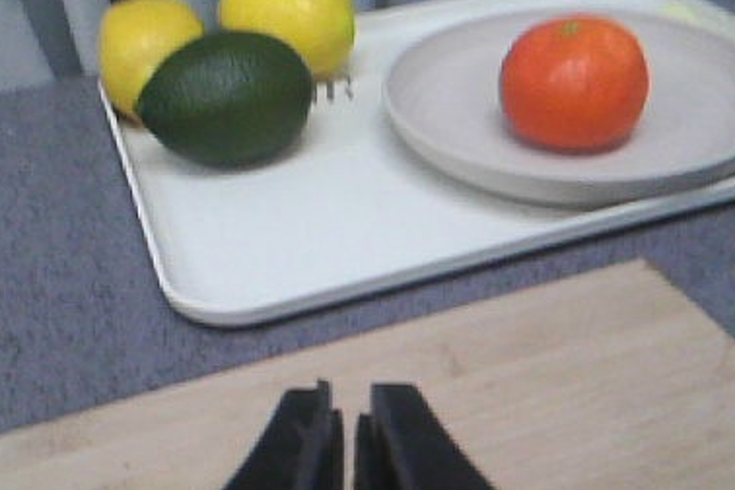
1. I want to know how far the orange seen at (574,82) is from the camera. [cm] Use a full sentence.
Along the camera's viewing axis, the orange seen at (574,82) is 44 cm out.
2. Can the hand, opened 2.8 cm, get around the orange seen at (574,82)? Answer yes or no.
no
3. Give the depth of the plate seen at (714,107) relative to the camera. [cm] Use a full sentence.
The plate seen at (714,107) appears at a camera distance of 51 cm.
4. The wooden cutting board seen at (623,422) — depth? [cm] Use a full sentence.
The wooden cutting board seen at (623,422) is at a depth of 31 cm.
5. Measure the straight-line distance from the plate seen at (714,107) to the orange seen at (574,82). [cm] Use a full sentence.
The straight-line distance between the plate seen at (714,107) and the orange seen at (574,82) is 11 cm.
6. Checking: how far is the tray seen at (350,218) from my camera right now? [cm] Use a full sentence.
From the viewpoint of this photo, the tray seen at (350,218) is 44 cm away.
